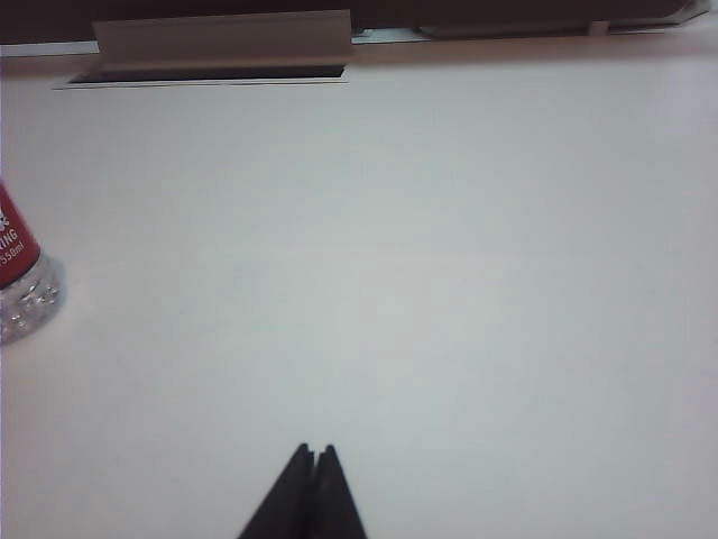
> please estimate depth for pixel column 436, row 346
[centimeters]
26.9 centimeters
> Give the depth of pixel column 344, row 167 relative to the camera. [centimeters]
43.7 centimeters
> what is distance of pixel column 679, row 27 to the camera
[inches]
26.6 inches
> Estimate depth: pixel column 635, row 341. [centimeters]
26.2 centimeters
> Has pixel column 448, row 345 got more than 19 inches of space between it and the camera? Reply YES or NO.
NO
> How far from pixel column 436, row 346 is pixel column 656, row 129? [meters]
0.323 meters
